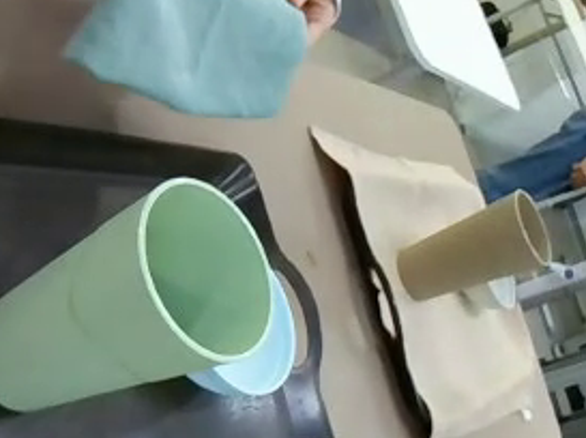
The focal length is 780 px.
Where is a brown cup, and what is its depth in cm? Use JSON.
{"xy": [503, 239], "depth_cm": 80.0}
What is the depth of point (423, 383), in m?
0.814
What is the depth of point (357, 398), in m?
0.734
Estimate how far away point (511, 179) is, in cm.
280.0
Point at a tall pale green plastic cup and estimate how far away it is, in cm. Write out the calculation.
Pixel: (106, 320)
Edge pixels: (76, 246), (164, 378)
Apparent span = √((164 - 76)² + (378 - 246)²) = 159 px
Real span ≈ 7.1 cm
Distance = focal length · real span / apparent span = 780 · 7.1 / 159 = 34.8 cm
